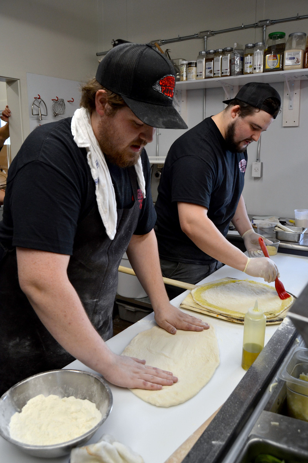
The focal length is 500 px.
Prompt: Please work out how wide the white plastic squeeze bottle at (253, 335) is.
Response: 6 centimeters

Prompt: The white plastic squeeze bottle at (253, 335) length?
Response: 19 centimeters

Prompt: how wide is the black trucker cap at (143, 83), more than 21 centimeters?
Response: no

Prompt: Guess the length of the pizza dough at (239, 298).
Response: 37 centimeters

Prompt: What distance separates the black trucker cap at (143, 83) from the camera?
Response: 127 centimeters

